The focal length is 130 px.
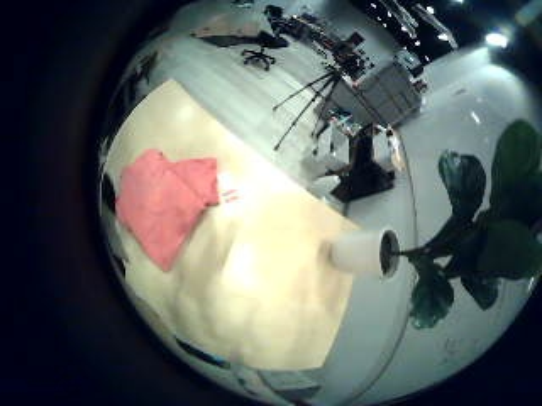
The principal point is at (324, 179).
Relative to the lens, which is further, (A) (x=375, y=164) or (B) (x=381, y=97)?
(B) (x=381, y=97)

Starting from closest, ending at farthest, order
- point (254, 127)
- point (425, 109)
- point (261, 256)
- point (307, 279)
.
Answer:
point (261, 256)
point (307, 279)
point (254, 127)
point (425, 109)

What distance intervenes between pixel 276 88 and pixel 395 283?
2660 millimetres

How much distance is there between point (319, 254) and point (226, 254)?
1.015 ft

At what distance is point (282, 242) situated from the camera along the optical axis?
0.362 m

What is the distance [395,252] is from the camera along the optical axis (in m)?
0.330

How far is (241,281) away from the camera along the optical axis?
0.242m

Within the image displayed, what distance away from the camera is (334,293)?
0.392 meters

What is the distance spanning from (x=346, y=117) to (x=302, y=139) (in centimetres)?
68.8

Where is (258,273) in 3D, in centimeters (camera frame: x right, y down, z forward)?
(-19.1, 27.0, 28.1)

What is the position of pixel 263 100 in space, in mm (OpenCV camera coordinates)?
(-827, -1048, 1427)

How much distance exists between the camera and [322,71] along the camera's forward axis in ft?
10.390

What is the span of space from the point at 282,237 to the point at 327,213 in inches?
8.39

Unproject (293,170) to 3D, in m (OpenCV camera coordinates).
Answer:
(-0.348, -0.098, 1.388)

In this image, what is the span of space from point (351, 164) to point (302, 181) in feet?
1.859

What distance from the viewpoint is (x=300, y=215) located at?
17.31 inches

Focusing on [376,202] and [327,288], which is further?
[376,202]

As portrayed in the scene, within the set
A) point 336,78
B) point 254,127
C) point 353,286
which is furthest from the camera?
point 254,127

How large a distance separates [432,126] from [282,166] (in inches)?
70.98

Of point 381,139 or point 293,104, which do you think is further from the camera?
point 293,104

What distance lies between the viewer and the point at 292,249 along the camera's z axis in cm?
37.4

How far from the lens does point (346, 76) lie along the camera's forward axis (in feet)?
5.109

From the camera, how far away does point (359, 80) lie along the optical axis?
147.8cm
